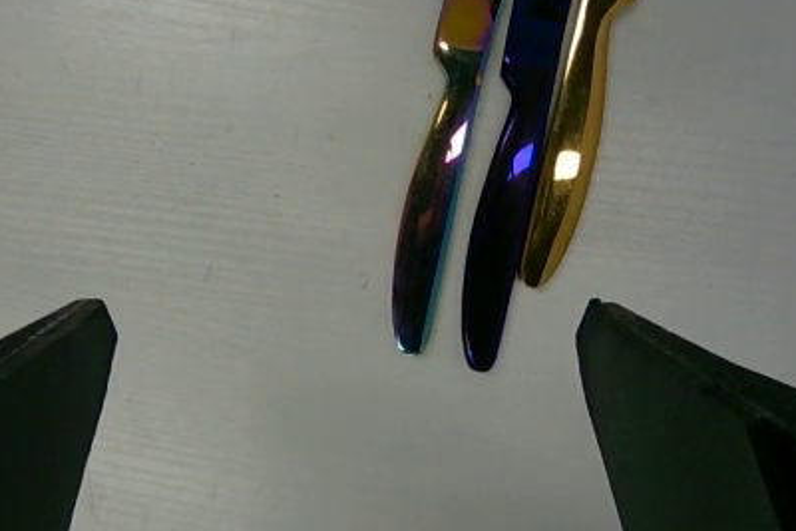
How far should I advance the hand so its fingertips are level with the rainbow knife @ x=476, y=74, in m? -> around 0.127 m
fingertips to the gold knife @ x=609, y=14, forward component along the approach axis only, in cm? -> around 13.9 cm
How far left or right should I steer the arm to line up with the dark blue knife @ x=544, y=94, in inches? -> right: 2.7 in
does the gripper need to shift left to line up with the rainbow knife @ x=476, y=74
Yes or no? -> no
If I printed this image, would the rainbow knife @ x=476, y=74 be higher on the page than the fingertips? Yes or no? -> yes
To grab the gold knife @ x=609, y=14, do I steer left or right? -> right
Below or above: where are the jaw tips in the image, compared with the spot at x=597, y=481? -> above
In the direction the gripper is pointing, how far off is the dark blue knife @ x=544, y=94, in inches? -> around 4.7 in
